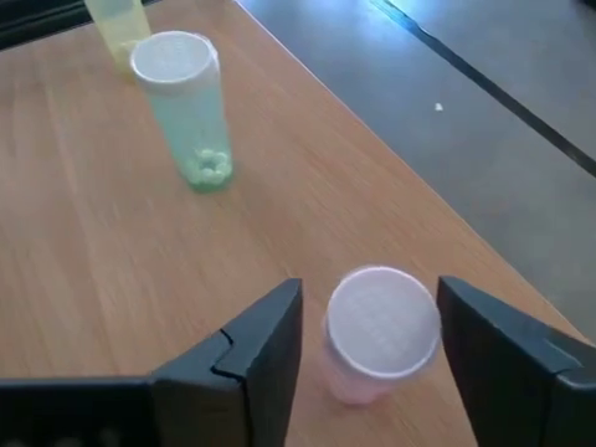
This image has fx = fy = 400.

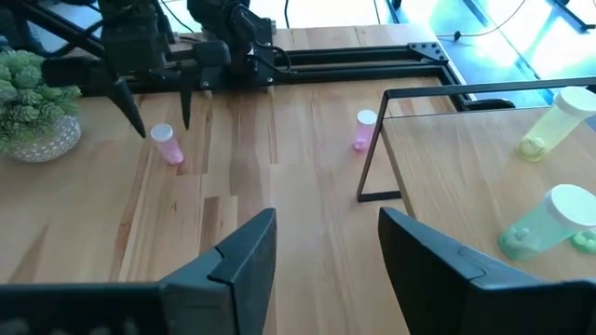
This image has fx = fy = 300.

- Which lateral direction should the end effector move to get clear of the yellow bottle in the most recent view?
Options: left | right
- left
